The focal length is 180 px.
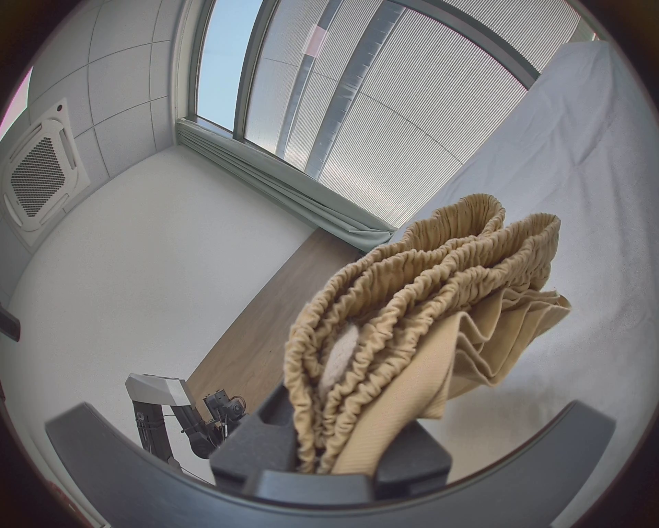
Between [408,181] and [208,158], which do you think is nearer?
[408,181]

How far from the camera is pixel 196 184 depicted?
1311 millimetres

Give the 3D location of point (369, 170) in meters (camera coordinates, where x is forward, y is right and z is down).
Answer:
(1.085, 0.276, -0.626)

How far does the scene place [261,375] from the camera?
0.77 m

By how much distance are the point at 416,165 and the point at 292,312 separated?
116.0 cm

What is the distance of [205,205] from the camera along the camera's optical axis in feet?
4.04

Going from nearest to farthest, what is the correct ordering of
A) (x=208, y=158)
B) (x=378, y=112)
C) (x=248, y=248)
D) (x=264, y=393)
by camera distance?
(x=264, y=393)
(x=378, y=112)
(x=248, y=248)
(x=208, y=158)

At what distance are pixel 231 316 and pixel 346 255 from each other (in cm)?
91.3

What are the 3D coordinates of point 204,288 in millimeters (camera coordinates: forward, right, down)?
(929, -744, 138)

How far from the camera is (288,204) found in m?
1.33

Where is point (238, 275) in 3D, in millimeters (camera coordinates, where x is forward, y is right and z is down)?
(1047, -568, 63)

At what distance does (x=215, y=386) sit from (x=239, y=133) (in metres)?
1.92

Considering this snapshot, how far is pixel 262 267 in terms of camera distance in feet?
3.71

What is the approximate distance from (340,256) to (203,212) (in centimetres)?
113.5

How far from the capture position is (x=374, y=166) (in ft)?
3.46

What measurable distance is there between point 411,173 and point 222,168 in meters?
1.75

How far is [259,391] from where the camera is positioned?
0.73 metres

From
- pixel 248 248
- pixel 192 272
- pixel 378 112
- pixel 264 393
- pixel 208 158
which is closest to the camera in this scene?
pixel 264 393

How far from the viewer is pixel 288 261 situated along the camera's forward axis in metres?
1.19

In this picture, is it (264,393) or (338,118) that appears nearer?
(264,393)

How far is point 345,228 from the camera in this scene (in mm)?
1274

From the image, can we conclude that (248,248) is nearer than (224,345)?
No

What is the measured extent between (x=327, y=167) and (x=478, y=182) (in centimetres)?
99.1
